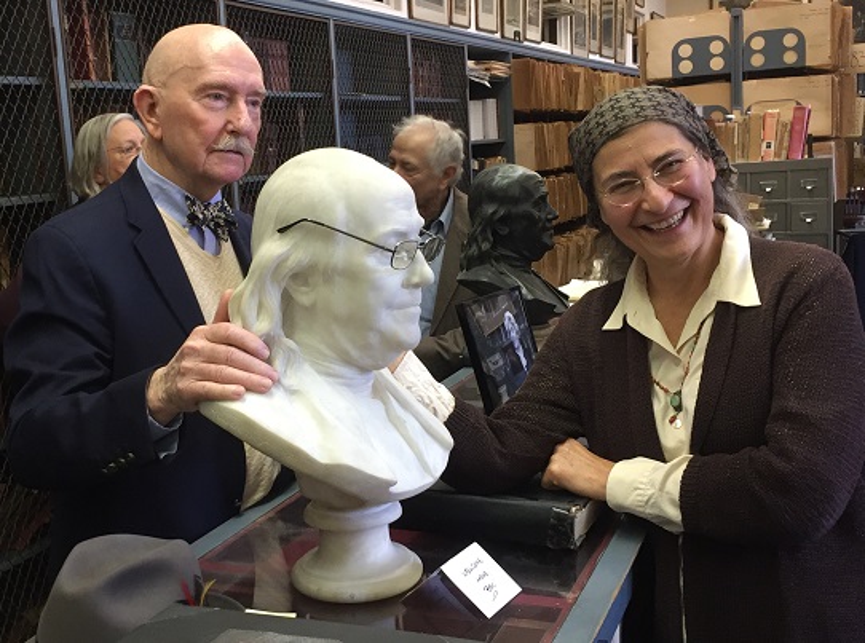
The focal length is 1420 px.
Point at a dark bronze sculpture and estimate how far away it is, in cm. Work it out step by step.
Pixel: (511, 240)
Opposite edges: (497, 166), (533, 326)
Apparent size = sqrt((533 - 497)^2 + (326 - 166)^2) = 164 px
True size: about 34.1 cm
Depth = focal length * true size / apparent size = 1420 * 34.1 / 164 = 295.3 cm
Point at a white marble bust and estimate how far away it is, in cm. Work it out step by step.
Pixel: (335, 334)
Opposite edges: (323, 149), (364, 599)
Apparent size = sqrt((364 - 323)^2 + (599 - 149)^2) = 452 px
True size: about 58.1 cm
Depth = focal length * true size / apparent size = 1420 * 58.1 / 452 = 182.5 cm
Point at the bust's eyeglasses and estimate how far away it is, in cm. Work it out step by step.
Pixel: (396, 252)
Opposite edges: (276, 228), (441, 251)
Apparent size = sqrt((441 - 276)^2 + (251 - 228)^2) = 167 px
True size: about 21.4 cm
Depth = focal length * true size / apparent size = 1420 * 21.4 / 167 = 182.0 cm
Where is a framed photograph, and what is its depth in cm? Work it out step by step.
Pixel: (497, 343)
Opposite edges: (493, 292), (501, 402)
Apparent size = sqrt((501 - 493)^2 + (402 - 292)^2) = 110 px
True size: about 19.1 cm
Depth = focal length * true size / apparent size = 1420 * 19.1 / 110 = 246.6 cm
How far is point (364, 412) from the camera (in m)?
1.88
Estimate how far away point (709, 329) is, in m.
2.11
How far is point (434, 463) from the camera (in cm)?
193.7
